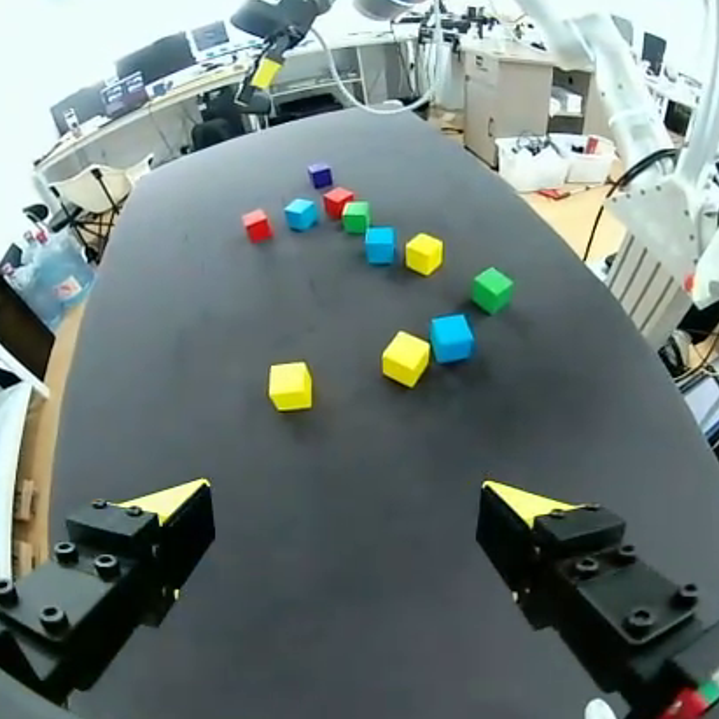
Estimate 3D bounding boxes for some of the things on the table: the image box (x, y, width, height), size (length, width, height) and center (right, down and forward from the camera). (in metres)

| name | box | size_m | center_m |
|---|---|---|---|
| yellow cube | [268, 362, 45, 49] | [0.034, 0.032, 0.029] | [-0.057, 0.025, 0.316] |
| yellow cube | [381, 332, 49, 56] | [0.035, 0.035, 0.029] | [0.042, 0.003, 0.319] |
| blue cube | [429, 315, 45, 49] | [0.038, 0.030, 0.029] | [0.082, -0.014, 0.326] |
| green cube | [472, 268, 42, 47] | [0.033, 0.033, 0.029] | [0.135, -0.065, 0.354] |

